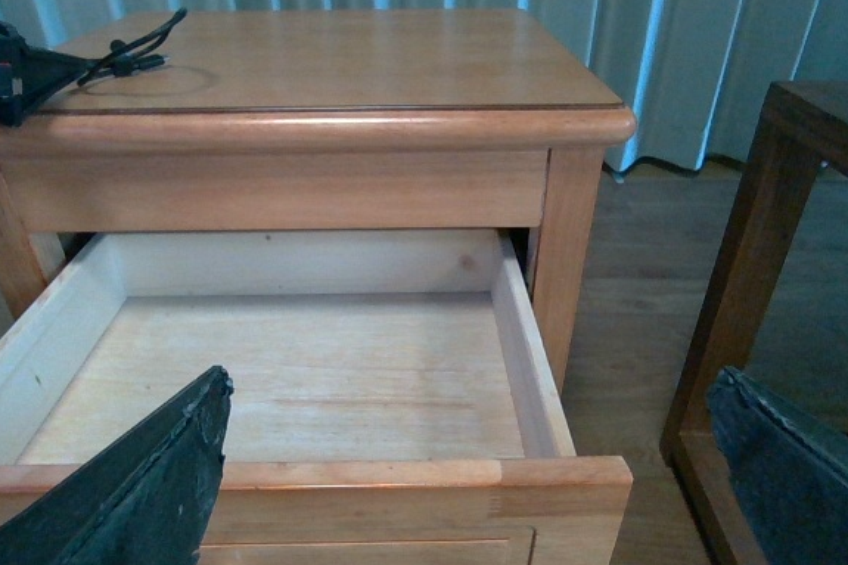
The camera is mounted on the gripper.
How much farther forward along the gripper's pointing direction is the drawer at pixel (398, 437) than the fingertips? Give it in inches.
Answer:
8.1 inches
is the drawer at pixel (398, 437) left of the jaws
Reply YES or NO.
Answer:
YES
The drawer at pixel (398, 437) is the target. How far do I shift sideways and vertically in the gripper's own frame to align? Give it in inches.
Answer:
0.7 inches to the left, 9.5 inches down
